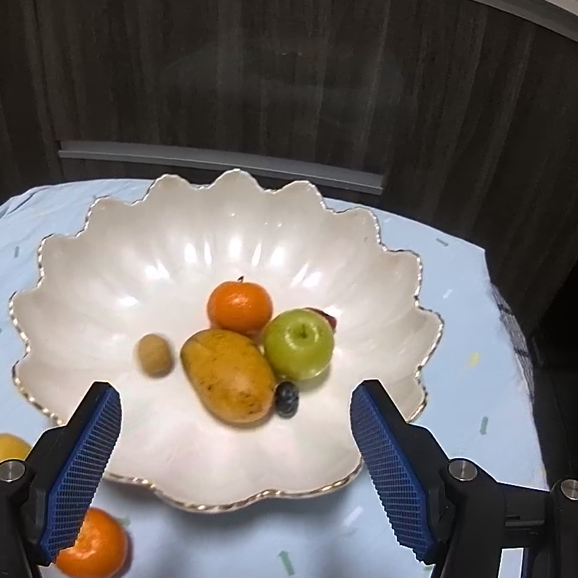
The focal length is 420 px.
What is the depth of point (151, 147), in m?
0.672
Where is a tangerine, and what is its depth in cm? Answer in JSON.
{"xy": [237, 307], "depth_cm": 28.3}
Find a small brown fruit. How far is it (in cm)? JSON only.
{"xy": [155, 355], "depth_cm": 27.4}
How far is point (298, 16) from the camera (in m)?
0.480
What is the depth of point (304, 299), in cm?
33.9
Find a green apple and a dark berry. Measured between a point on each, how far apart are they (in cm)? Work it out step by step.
Green apple: at (299, 342), depth ~ 25.9 cm
Dark berry: at (286, 398), depth ~ 25.5 cm
Difference across the image ~ 3.7 cm
Depth difference = 25.9 - 25.5 = 0.4 cm
Straight-line distance = sqrt(difference across the image**2 + depth difference**2) = sqrt(3.7**2 + 0.4**2) = 3.7 cm
